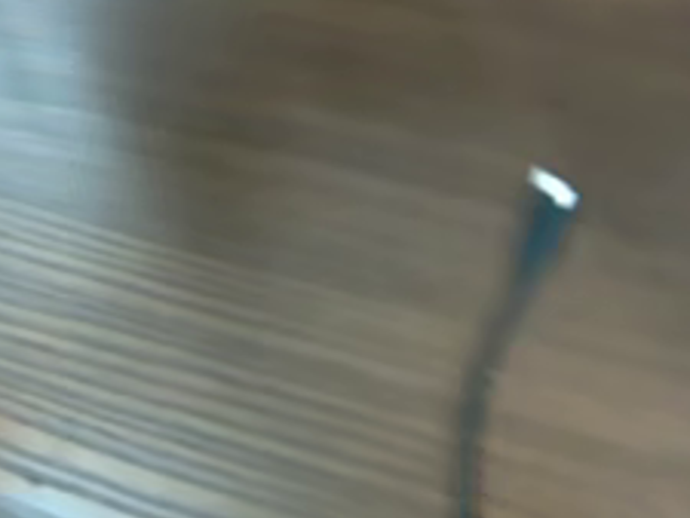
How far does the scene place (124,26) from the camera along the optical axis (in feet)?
1.364

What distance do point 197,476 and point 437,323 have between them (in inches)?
4.70

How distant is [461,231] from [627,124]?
0.231ft

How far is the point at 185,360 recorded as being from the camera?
0.412 m

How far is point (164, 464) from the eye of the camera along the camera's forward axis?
41.4 cm

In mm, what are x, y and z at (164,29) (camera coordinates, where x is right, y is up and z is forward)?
(-75, 93, 413)

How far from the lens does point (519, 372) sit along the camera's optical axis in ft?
1.269

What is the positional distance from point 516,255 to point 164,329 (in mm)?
146

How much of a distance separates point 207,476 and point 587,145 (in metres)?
0.200

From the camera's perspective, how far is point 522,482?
38.7 cm

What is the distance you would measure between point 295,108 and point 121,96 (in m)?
0.075

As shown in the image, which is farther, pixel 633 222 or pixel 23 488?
pixel 23 488

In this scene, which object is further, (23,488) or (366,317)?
(23,488)

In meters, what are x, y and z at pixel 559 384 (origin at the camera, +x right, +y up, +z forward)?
(0.081, -0.049, 0.384)

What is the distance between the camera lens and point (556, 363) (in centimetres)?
38.5

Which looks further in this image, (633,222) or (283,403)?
(283,403)

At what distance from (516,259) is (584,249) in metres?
0.025

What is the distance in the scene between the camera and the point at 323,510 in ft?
1.317

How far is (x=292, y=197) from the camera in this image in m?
0.403

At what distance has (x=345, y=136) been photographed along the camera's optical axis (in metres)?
0.399

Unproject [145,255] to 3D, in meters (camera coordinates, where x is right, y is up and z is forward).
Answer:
(-0.084, 0.001, 0.415)
